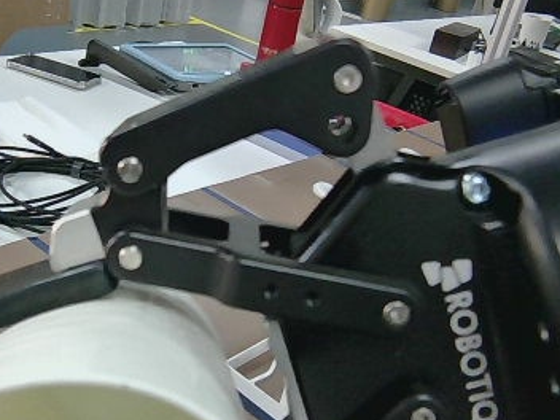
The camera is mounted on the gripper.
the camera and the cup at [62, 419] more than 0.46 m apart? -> No
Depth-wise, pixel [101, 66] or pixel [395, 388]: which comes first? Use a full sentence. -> Depth-wise, of pixel [101, 66] and pixel [395, 388], the nearer is pixel [395, 388].
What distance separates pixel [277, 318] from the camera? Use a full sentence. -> The camera sees pixel [277, 318] at a depth of 0.160 m.
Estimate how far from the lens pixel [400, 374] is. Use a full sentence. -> In camera coordinates, pixel [400, 374] has a depth of 0.165 m.
